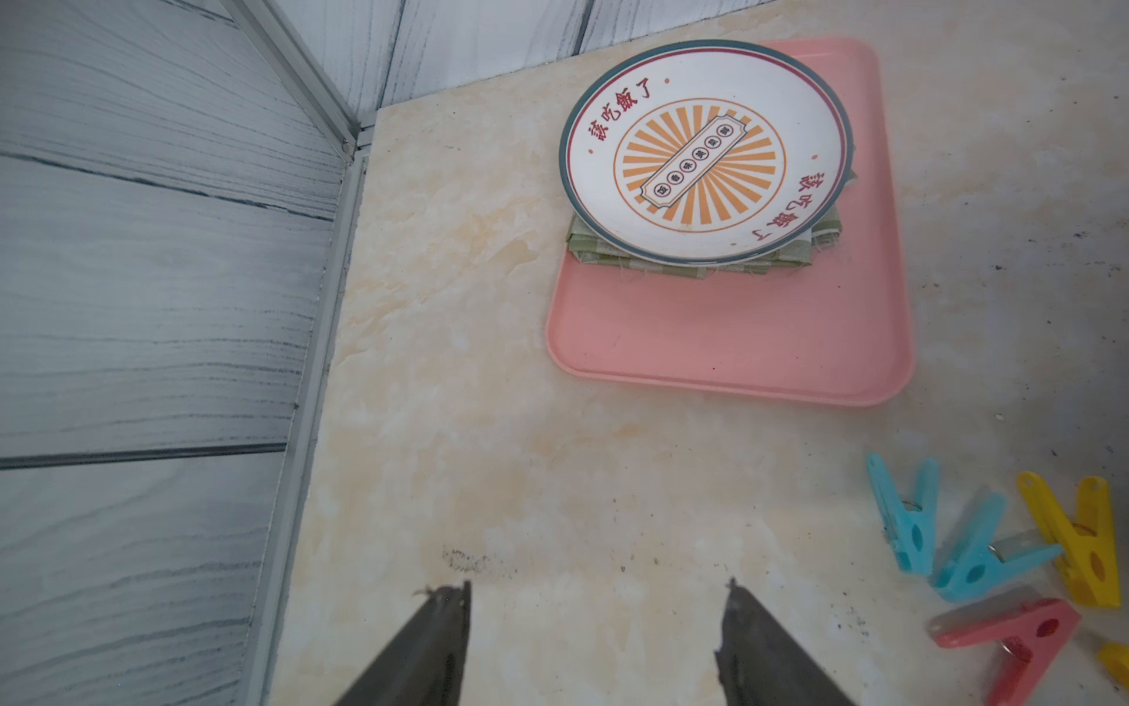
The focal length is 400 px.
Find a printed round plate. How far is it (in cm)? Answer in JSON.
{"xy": [707, 148], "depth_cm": 29.3}
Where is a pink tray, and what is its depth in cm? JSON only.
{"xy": [805, 334], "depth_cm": 24.4}
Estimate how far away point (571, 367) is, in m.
0.26
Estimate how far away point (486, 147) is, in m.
0.37
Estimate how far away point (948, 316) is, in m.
0.23
